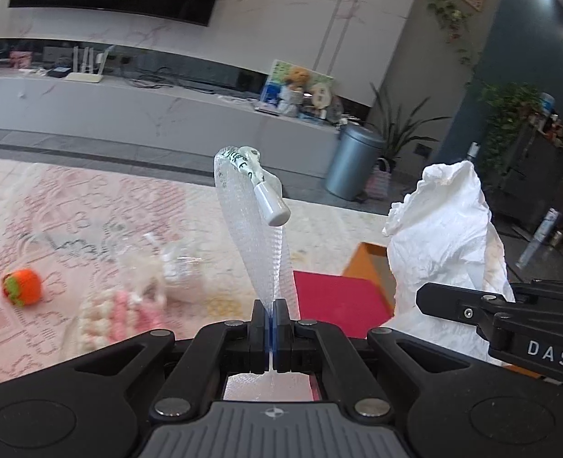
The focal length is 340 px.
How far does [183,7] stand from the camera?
1418 millimetres

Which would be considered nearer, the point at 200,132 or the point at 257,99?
the point at 200,132

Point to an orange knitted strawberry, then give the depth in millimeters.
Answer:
(22, 287), 291 millimeters

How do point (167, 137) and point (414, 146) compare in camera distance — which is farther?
point (414, 146)

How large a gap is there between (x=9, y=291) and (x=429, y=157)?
2.71m

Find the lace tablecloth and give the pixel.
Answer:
(44,205)

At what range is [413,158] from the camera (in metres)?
2.44

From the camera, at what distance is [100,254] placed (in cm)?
42.5

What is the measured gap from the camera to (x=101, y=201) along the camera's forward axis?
0.52 metres

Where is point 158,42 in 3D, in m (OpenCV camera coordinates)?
(-0.667, -1.022, 1.577)

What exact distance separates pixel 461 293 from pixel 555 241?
4.11 metres

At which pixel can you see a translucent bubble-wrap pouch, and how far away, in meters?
(259, 232), 0.132 meters

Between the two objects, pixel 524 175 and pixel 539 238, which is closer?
pixel 524 175

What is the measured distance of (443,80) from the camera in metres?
2.09

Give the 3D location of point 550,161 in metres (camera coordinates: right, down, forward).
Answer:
(2.528, -0.628, 2.403)

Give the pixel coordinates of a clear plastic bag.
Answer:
(167, 264)

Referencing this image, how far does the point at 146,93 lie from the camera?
59.68 inches

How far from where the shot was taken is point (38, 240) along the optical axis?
39.6 cm

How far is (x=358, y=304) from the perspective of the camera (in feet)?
1.09

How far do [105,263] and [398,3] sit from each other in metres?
2.19

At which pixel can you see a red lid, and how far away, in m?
(336, 301), 0.327 m

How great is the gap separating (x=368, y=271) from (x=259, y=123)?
4.940ft
